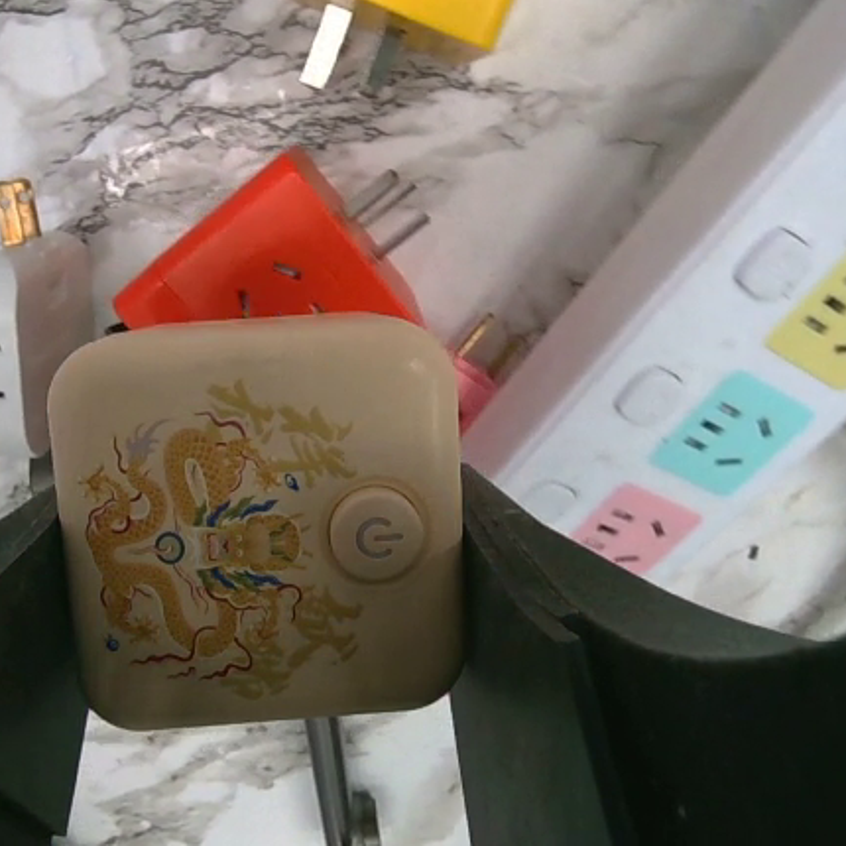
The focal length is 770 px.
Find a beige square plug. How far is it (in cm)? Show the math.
Location: (254, 492)
Edges: (247, 321), (273, 718)
Span in the image = sqrt((273 - 247)^2 + (718 - 321)^2) = 398 px
Physical span: about 5.5 cm
Distance = focal length * physical span / span in the image = 770 * 5.5 / 398 = 10.6 cm
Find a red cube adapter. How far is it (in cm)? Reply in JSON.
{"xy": [274, 266], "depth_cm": 18.9}
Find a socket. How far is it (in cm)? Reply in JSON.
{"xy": [785, 296], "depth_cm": 18.2}
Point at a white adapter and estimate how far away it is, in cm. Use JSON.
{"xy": [8, 335], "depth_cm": 19.2}
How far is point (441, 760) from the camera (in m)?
0.31
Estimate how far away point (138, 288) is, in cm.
19.4
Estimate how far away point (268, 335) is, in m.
0.10
